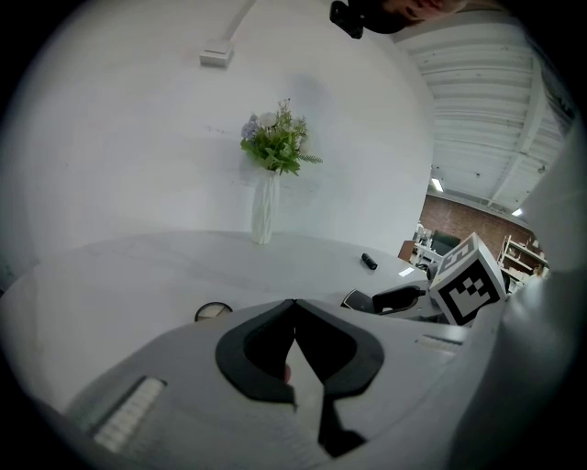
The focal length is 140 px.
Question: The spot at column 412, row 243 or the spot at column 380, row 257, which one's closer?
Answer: spot at column 380, row 257

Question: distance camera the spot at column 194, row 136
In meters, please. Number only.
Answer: 0.297

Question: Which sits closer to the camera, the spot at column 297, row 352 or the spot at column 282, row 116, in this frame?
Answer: spot at column 297, row 352

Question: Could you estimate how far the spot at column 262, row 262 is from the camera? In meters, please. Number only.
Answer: 0.317

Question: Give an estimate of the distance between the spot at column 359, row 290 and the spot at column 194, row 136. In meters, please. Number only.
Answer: 0.591

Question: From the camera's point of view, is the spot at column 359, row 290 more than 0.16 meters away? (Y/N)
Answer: Y

